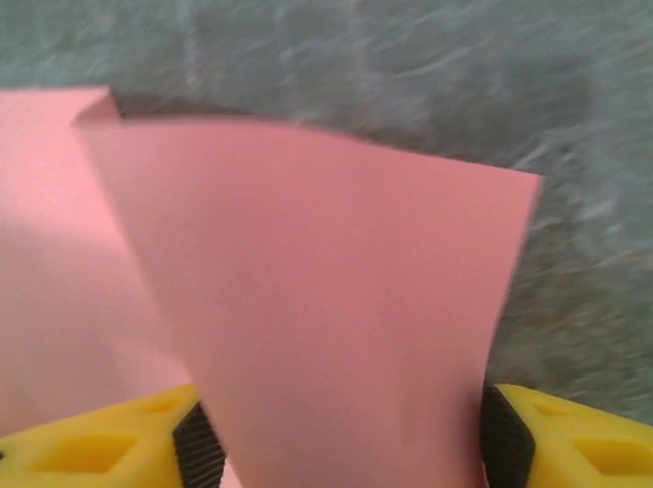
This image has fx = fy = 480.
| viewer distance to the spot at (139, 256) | 10.9 cm |
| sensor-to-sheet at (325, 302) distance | 9.1 cm |
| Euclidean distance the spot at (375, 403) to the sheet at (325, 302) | 2.2 cm |
